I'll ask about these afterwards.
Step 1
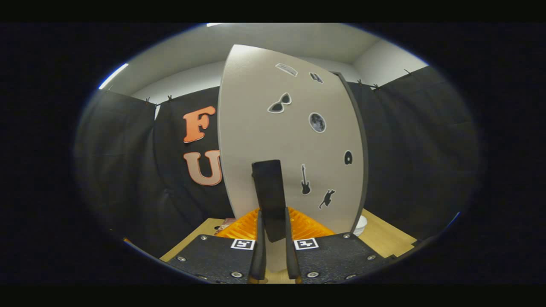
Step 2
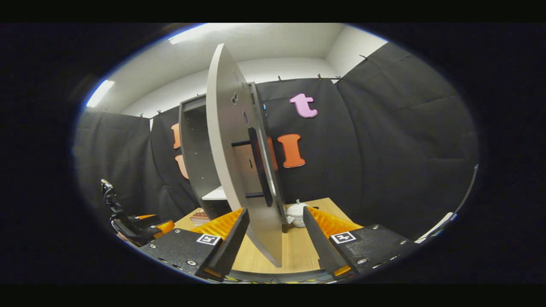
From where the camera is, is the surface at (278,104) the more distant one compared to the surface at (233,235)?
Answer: Yes
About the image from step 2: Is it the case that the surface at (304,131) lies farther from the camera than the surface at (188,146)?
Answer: Yes
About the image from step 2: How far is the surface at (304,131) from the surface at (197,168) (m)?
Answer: Just about 0.815 metres.
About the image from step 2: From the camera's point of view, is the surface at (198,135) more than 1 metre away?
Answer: No
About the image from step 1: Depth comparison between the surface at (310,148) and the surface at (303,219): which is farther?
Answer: I think the surface at (310,148).
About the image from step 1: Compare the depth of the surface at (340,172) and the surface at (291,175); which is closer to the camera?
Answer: The surface at (291,175) sits closer.
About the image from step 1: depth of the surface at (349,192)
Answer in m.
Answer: The camera is 0.186 metres from the surface at (349,192).
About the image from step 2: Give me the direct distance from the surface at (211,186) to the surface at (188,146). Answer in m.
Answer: 0.289 metres
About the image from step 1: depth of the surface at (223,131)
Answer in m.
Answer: Around 0.113 metres.
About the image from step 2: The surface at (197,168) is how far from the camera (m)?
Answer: The camera is 0.669 metres from the surface at (197,168).
